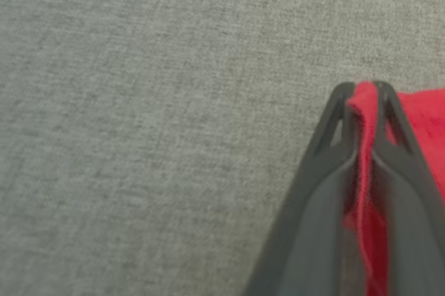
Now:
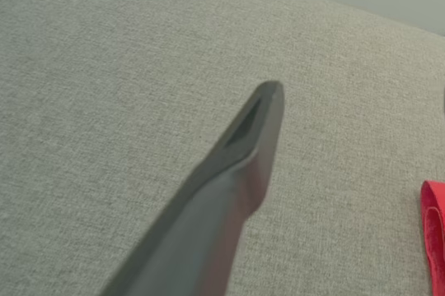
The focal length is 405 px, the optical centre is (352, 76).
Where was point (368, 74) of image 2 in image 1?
out of view
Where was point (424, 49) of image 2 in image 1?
out of view
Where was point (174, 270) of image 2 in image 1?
on the gripper
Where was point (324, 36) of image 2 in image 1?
out of view
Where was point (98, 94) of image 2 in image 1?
out of view
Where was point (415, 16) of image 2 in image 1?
out of view
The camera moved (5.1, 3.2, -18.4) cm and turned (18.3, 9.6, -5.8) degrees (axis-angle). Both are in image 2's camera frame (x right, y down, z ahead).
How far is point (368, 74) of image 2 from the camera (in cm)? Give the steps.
Match in image 1: out of view, so can't triangulate
Depth ~ 35.2 cm
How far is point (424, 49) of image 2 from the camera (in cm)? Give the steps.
Match in image 1: out of view, so can't triangulate
Depth ~ 42.5 cm
